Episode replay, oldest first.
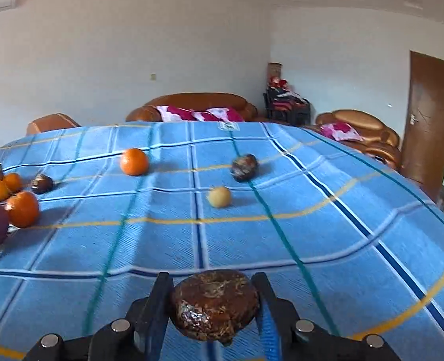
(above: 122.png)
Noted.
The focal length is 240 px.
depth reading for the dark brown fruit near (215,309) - 8.3 cm
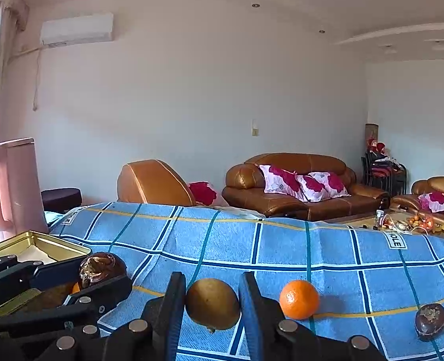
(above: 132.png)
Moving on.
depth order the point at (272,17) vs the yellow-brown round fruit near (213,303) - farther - The point at (272,17)
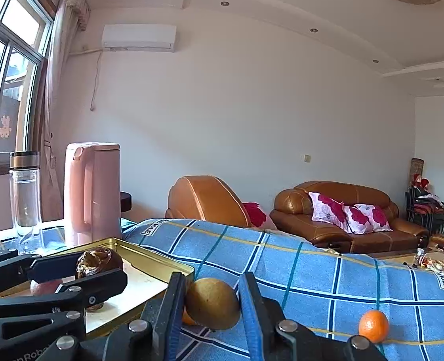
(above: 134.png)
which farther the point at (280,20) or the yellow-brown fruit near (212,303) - The point at (280,20)
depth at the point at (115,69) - 228.3 cm
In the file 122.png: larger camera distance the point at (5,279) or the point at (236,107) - The point at (236,107)
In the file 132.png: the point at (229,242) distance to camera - 35.5 cm
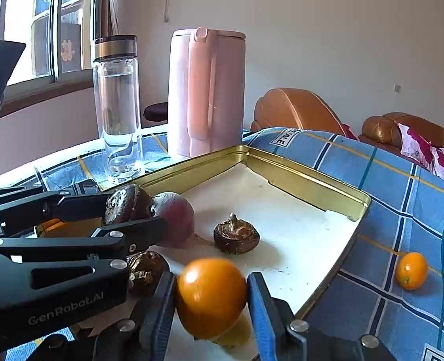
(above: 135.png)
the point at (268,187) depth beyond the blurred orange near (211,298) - 23.5 cm
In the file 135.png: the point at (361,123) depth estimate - 234.2 cm
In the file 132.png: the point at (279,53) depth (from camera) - 298.5 cm
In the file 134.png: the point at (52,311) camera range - 8.7 cm
